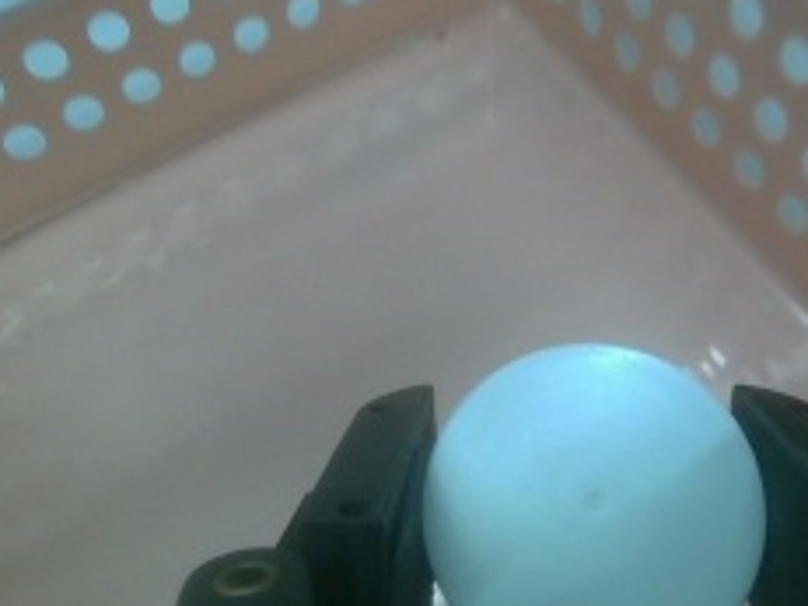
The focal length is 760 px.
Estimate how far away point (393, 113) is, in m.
0.21
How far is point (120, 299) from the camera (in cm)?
18.7
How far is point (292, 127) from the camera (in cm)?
20.6
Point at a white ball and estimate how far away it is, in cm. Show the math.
Position in the image: (592, 513)
Opposite edges: (428, 514), (764, 514)
Size in the image = 764 − 428 = 336 px
Physical size ≈ 3.4 cm
Depth = focal length × physical size / size in the image = 760 × 3.4 / 336 = 7.7 cm
